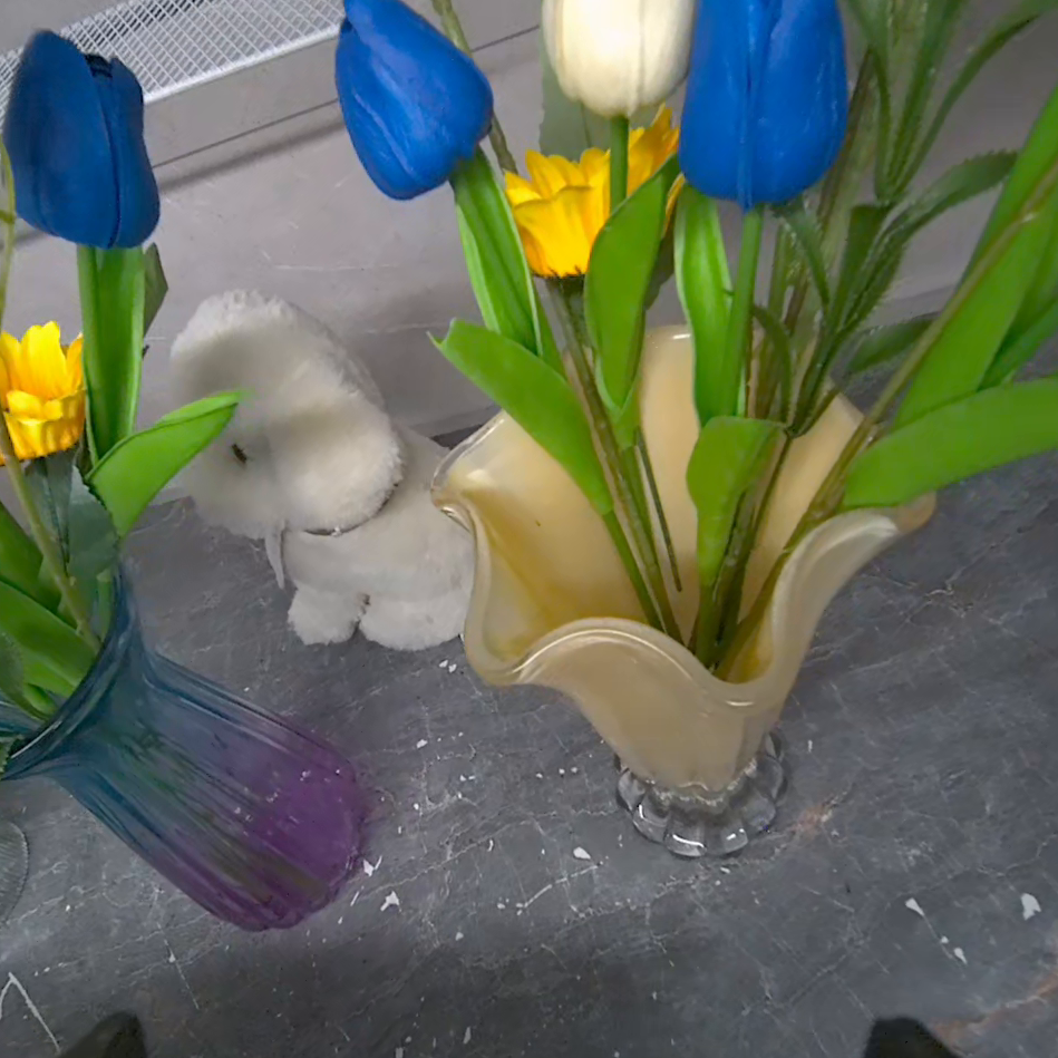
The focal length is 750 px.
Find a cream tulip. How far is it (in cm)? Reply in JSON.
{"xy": [637, 27], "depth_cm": 14.9}
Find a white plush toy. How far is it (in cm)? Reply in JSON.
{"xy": [309, 477], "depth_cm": 35.9}
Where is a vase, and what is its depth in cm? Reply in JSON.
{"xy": [621, 668], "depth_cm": 21.6}
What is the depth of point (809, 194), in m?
0.176
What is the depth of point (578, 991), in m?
0.374
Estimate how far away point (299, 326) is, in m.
0.359
